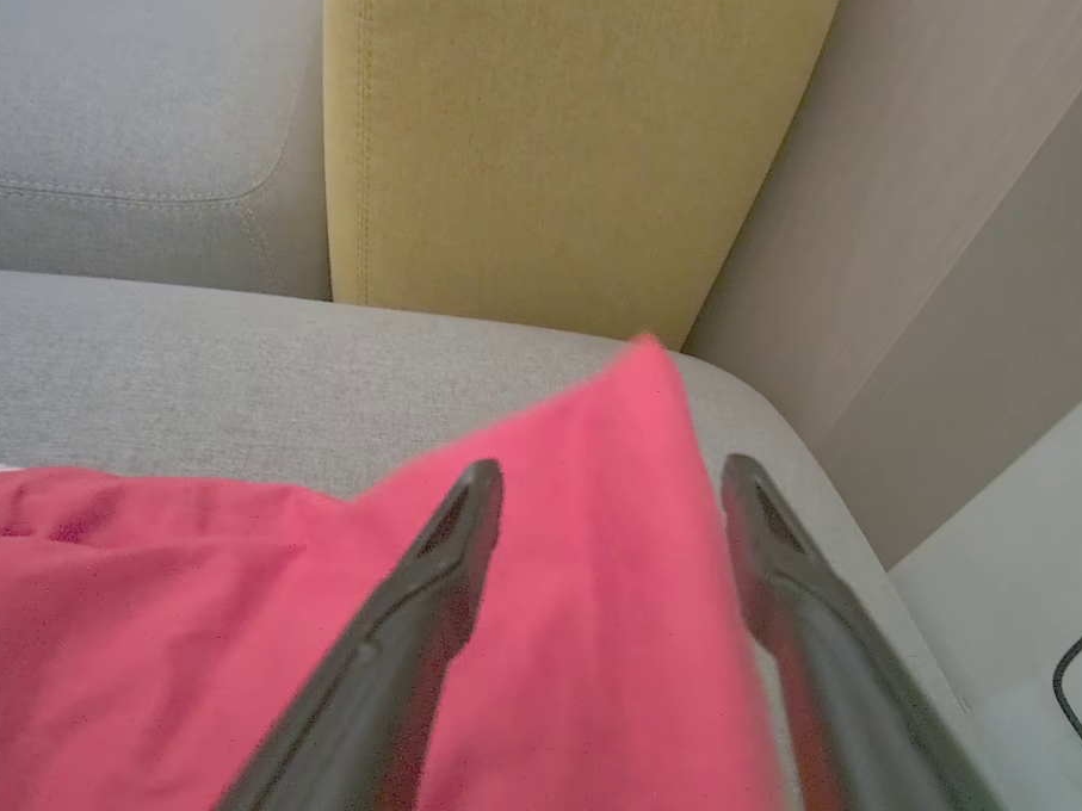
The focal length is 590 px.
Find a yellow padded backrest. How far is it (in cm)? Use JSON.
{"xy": [562, 85], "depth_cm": 34.0}
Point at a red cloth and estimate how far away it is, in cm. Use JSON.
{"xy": [111, 627], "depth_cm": 13.7}
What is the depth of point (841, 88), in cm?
39.1
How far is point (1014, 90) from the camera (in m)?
0.288
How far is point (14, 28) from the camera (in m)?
0.430
